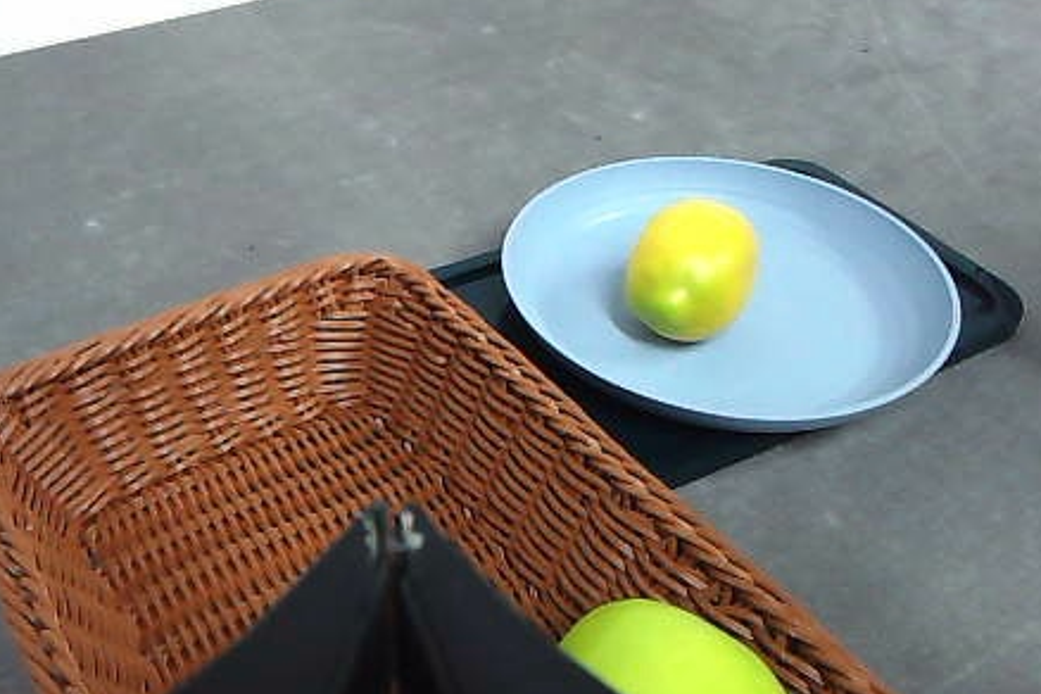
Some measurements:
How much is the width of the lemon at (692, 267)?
I'd say 5.3 centimeters.

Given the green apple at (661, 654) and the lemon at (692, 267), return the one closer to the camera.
The closer one is the green apple.

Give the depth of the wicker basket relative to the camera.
I'd say 42.1 centimeters.

